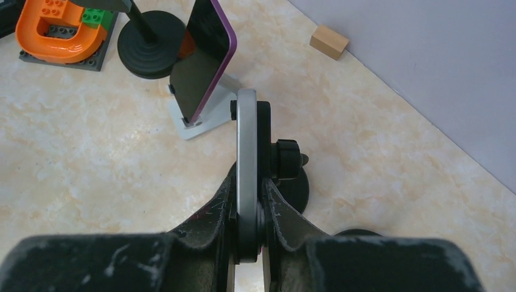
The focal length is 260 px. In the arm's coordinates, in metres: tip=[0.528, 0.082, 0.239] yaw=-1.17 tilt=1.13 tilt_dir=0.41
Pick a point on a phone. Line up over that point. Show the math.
Phone: pixel (210, 36)
Where the gripper would land: (251, 184)
Gap right in the picture: about -0.041 m
Gap up in the picture: about 0.144 m
Picture right, in the arm's axes = (cos(yaw), sin(yaw)) = (cos(-1.17), sin(-1.17)) = (0.390, -0.921)
Picture up, in the arm's axes = (-sin(yaw), cos(yaw)) = (0.921, 0.390)
Move = gap right * picture right + gap up * picture up = -0.041 * (0.390, -0.921) + 0.144 * (0.921, 0.390) = (0.117, 0.094) m
New position = tip + move = (0.528, 0.082) + (0.117, 0.094) = (0.645, 0.176) m
Distance to move = sqrt(0.117^2 + 0.094^2) = 0.150 m
Lined up before moving (within 0.02 m)? 0.150 >= 0.02, so no
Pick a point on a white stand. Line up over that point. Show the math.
White stand: pixel (215, 114)
Where the gripper would land: (251, 184)
Gap right in the picture: about -0.056 m
Gap up in the picture: about 0.126 m
Picture right, in the arm's axes = (cos(yaw), sin(yaw)) = (cos(-1.17), sin(-1.17)) = (0.390, -0.921)
Picture up, in the arm's axes = (-sin(yaw), cos(yaw)) = (0.921, 0.390)
Move = gap right * picture right + gap up * picture up = -0.056 * (0.390, -0.921) + 0.126 * (0.921, 0.390) = (0.094, 0.101) m
New position = tip + move = (0.528, 0.082) + (0.094, 0.101) = (0.622, 0.183) m
Distance to move = sqrt(0.094^2 + 0.101^2) = 0.138 m
Lined up before moving (within 0.02 m)? 0.138 >= 0.02, so no
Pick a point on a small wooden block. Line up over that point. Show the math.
Small wooden block: pixel (328, 42)
Where the gripper would land: (251, 184)
Gap right in the picture: about 0.107 m
Gap up in the picture: about 0.229 m
Picture right, in the arm's axes = (cos(yaw), sin(yaw)) = (cos(-1.17), sin(-1.17)) = (0.390, -0.921)
Picture up, in the arm's axes = (-sin(yaw), cos(yaw)) = (0.921, 0.390)
Move = gap right * picture right + gap up * picture up = 0.107 * (0.390, -0.921) + 0.229 * (0.921, 0.390) = (0.253, -0.009) m
New position = tip + move = (0.528, 0.082) + (0.253, -0.009) = (0.781, 0.073) m
Distance to move = sqrt(0.253^2 + (-0.009)^2) = 0.253 m
Lined up before moving (within 0.02 m)? 0.253 >= 0.02, so no
